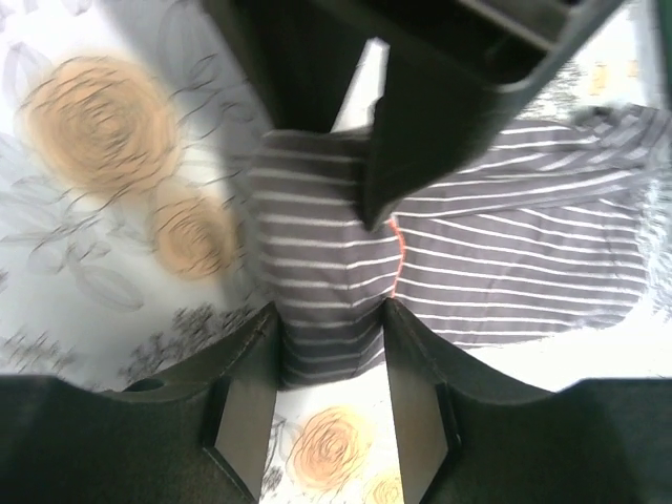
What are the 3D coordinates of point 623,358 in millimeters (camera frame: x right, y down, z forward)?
(182, 65, 258)

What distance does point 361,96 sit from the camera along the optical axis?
154 mm

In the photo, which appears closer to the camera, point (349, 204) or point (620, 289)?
point (349, 204)

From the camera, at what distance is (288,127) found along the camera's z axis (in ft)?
0.406

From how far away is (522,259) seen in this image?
189 millimetres

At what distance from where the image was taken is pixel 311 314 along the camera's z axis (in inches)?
5.26

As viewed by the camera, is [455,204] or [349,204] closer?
[349,204]

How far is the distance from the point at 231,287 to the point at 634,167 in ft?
0.687

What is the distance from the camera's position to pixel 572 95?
201 millimetres

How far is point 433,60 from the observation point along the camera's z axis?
0.182 feet

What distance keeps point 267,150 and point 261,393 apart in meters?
0.068

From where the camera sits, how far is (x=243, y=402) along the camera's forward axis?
81mm

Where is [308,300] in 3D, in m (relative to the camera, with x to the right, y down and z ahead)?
(-0.009, 0.014, 0.131)

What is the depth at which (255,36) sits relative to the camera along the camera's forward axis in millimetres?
92

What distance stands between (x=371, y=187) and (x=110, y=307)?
0.295 ft

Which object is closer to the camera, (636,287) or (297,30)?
(297,30)

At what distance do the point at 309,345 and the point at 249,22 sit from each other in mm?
95

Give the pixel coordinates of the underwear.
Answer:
(504,242)
